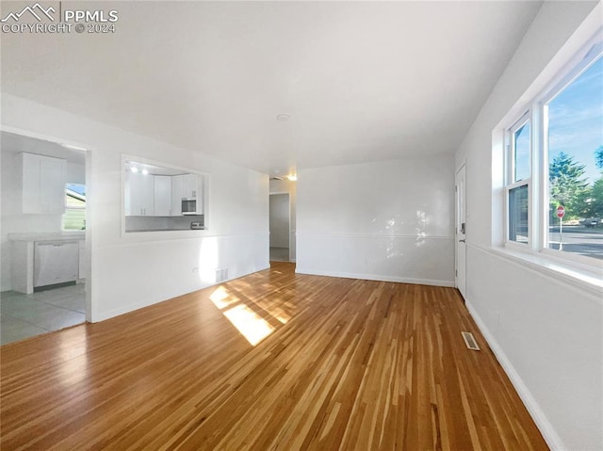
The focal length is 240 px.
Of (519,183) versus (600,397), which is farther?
(519,183)

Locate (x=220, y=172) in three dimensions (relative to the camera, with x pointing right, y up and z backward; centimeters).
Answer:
(-169, 111, -505)

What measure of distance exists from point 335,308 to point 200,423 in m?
2.33

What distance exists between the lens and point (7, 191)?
425 centimetres

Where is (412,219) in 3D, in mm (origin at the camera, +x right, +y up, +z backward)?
(2278, 116, -4957)

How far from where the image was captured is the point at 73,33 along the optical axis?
1.62 m

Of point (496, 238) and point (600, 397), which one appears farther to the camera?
point (496, 238)

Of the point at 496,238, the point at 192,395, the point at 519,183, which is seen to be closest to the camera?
the point at 192,395

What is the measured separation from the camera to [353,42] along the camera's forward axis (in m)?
1.70

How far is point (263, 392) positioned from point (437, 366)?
4.84 ft

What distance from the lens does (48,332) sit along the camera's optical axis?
8.98 feet

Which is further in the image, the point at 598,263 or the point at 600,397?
the point at 598,263

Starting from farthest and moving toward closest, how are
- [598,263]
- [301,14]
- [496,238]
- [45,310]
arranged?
[45,310] > [496,238] > [301,14] > [598,263]

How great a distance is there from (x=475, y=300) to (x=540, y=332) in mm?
1760

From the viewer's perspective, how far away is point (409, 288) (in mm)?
4570

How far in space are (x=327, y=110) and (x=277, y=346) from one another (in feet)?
8.53

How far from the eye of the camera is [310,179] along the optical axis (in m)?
5.96

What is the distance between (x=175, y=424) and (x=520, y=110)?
3365mm

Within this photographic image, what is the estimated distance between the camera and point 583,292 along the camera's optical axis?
1090 millimetres

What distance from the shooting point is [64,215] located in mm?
5039

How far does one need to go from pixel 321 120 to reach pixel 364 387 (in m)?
2.82

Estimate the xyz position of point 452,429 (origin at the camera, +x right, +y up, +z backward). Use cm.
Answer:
(90, -122, -143)

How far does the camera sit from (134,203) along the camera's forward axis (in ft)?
18.0
